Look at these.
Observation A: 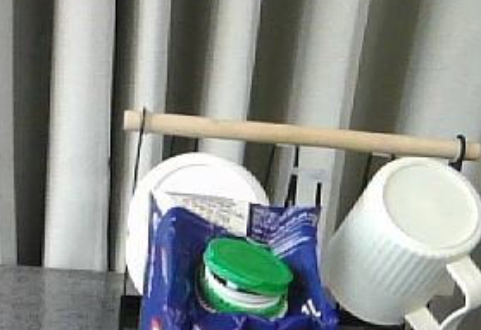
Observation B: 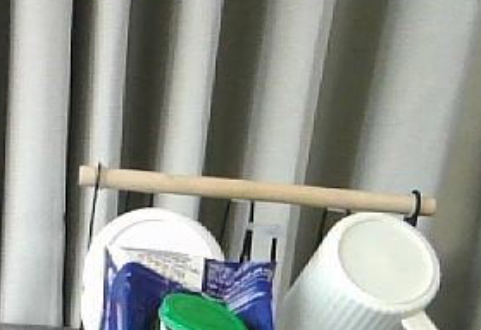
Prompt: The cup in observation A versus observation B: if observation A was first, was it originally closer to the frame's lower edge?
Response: no

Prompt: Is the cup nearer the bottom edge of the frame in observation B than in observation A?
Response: yes

